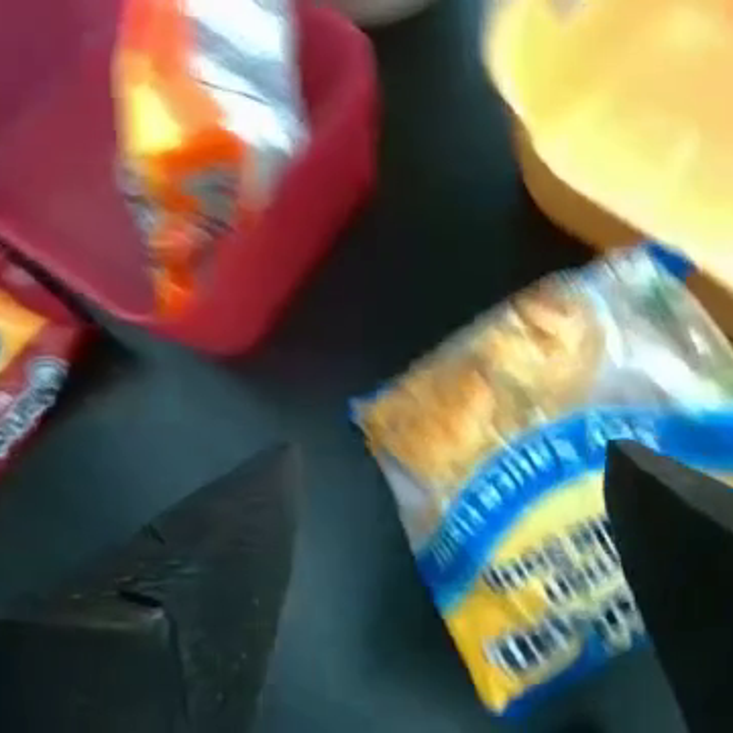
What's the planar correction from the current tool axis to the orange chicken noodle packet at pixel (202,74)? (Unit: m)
left 0.065 m; up 0.066 m

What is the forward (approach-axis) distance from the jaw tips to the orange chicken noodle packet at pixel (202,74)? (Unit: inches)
roughly 4.0 in

